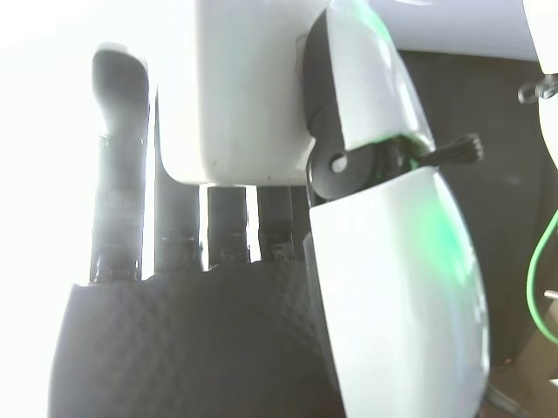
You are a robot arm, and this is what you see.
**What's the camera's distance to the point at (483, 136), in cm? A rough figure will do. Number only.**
57

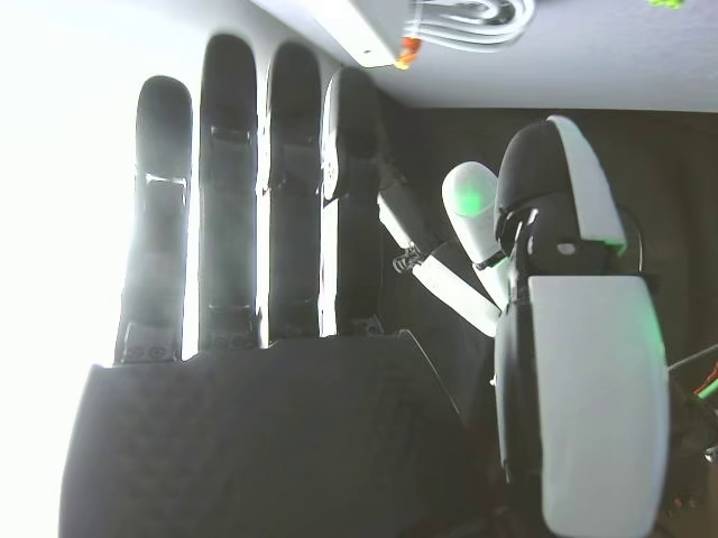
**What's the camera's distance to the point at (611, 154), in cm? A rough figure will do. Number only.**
67

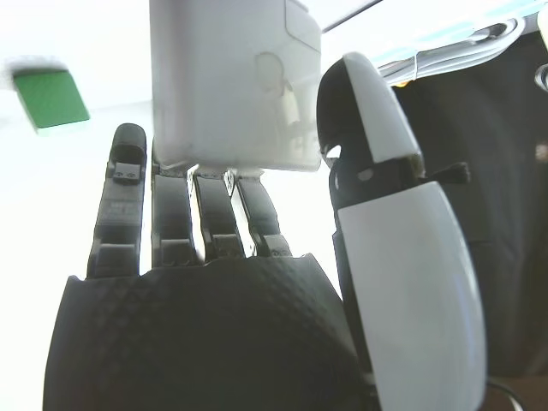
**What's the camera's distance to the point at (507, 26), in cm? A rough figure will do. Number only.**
26

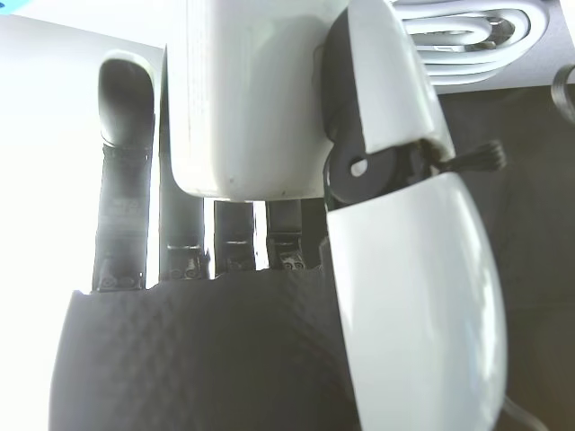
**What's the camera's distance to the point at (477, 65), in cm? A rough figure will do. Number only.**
20

